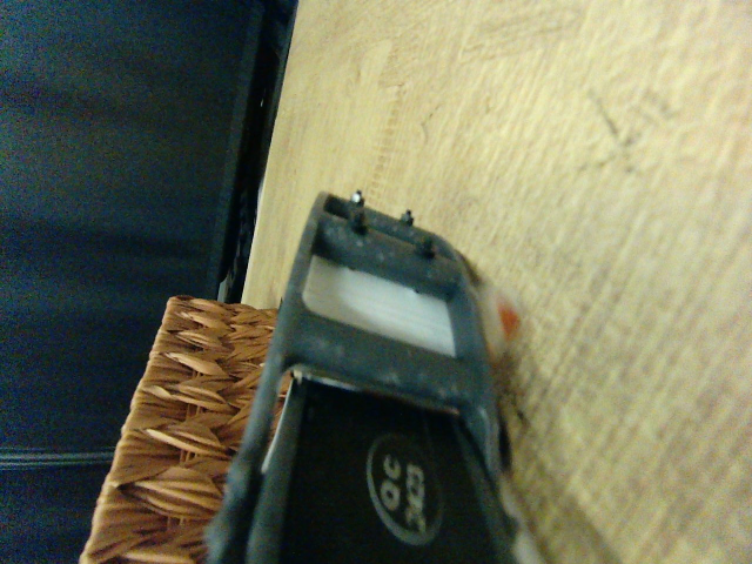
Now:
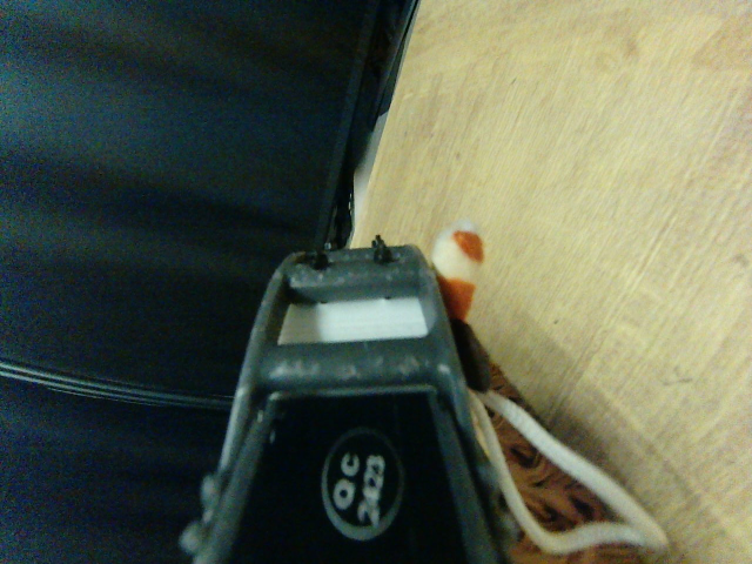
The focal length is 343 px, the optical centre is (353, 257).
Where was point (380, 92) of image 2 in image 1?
[267, 113]
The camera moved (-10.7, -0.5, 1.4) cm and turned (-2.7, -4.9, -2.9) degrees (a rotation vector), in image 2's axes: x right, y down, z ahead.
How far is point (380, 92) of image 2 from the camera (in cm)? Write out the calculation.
Same point in image 1: (267, 113)
Lens distortion: small
Corrected for the turn = (267, 113) rotated by (2.7, 4.9, 2.9) degrees = (304, 93)
Parallax in x = 304 - 380 = -76 px
Pixels from centre = 304 - 353 = -49 px
Depth = (focal length * move right - pixels from centre * move ahead) / parallax = (343 * (-10.7) - (-49) * 1.4) / (-76) = (-3670.1 - (-68.6)) / (-76) = -3601.5 / (-76) = 47.4 cm
